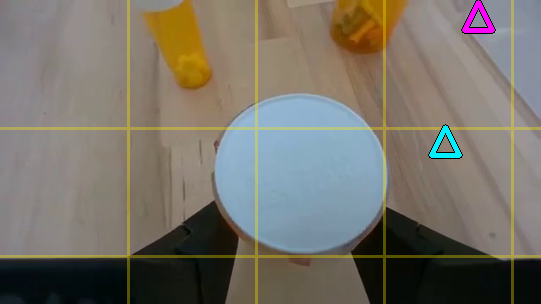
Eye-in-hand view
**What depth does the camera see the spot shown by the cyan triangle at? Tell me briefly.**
5.8 inches.

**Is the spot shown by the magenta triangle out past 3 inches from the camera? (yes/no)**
yes

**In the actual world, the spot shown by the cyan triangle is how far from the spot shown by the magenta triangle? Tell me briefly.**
My estimate is 4.1 inches.

